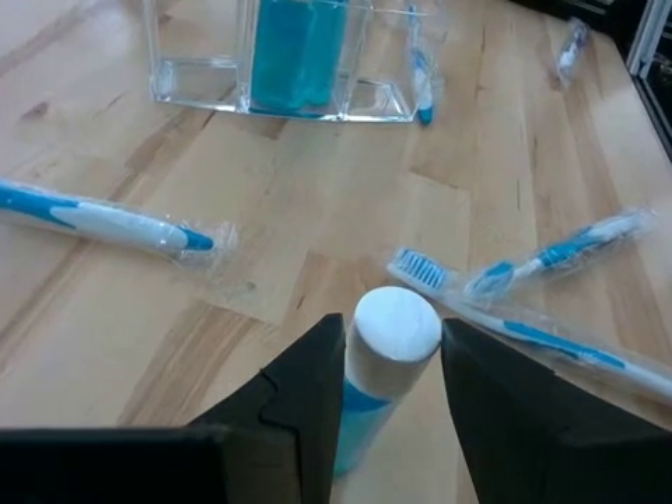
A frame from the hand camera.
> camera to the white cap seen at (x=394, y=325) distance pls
107 mm from the camera.
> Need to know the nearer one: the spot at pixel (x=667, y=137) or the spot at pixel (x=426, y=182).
The spot at pixel (x=426, y=182).
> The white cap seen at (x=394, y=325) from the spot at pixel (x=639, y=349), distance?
About 206 mm apart.
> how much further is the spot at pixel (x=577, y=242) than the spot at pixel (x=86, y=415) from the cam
Around 106 mm, I think.
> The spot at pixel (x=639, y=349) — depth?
Looks like 241 mm.
